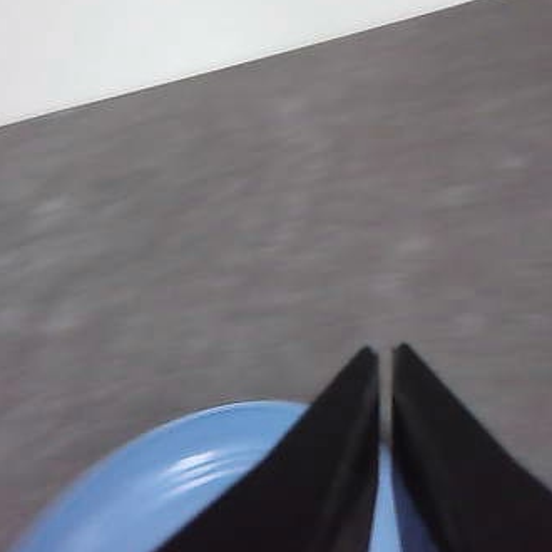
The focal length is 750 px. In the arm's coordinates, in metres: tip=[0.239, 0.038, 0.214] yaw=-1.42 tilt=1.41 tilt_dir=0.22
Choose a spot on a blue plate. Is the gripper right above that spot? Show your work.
Blue plate: pixel (193, 485)
Where the gripper would land: below the image
Error right in the image ≈ -0.164 m
Error up in the image ≈ 0.142 m
Image right, in the arm's axes = (cos(yaw), sin(yaw)) = (cos(-1.42), sin(-1.42)) = (0.150, -0.989)
Image up, in the arm's axes = (-sin(yaw), cos(yaw)) = (0.989, 0.150)
Move = error right × image right + error up × image up = -0.164 × (0.150, -0.989) + 0.142 × (0.989, 0.150) = (0.116, 0.183) m
Target = tip + move = (0.239, 0.038) + (0.116, 0.183) = (0.355, 0.221) m
Distance to move = √(0.116² + 0.183²) = 0.217 m
Lined up (within 0.02 m)? 0.217 ≥ 0.02, so no
